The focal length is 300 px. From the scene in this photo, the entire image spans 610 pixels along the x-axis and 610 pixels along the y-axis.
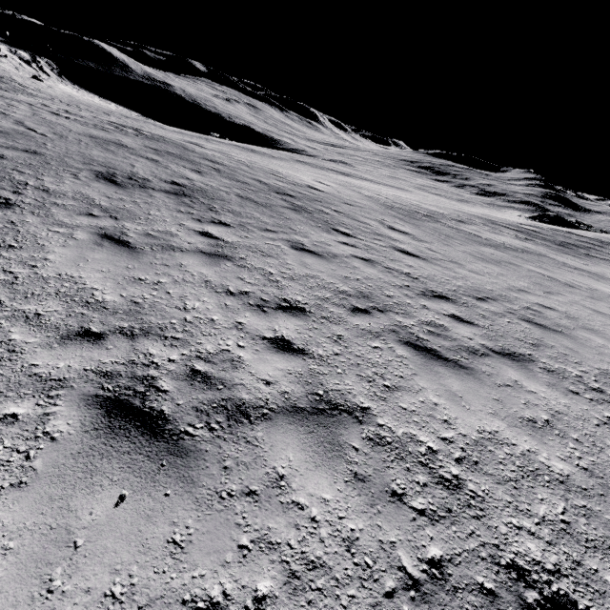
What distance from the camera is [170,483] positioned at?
231cm

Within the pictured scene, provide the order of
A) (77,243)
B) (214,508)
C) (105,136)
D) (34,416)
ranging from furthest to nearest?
(105,136)
(77,243)
(34,416)
(214,508)

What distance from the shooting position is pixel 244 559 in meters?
2.02

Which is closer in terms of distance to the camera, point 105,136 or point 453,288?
point 453,288

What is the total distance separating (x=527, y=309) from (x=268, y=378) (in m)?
7.68

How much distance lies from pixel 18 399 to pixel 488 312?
8103mm

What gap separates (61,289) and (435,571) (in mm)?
4998

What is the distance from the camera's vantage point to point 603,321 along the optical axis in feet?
27.9

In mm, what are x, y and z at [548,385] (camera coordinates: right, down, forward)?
(3874, 1281, 4852)

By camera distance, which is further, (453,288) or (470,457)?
(453,288)

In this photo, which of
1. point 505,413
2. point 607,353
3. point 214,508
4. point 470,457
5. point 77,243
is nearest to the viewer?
point 214,508

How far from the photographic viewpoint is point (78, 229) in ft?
18.4

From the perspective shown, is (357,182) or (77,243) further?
(357,182)

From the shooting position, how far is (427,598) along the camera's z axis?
2.08 metres

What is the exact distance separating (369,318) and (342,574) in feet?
12.5

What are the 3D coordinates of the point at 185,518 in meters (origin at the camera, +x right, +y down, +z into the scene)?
(-0.84, 1.50, 2.14)

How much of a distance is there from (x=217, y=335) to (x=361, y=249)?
20.5ft

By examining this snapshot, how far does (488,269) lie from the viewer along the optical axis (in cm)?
1086

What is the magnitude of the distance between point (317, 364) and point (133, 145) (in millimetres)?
13708

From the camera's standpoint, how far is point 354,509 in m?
2.48

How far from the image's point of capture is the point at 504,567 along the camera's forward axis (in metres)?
2.36

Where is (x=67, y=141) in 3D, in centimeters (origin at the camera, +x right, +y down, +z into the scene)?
(-813, -559, 1042)

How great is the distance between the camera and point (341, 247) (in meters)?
8.83
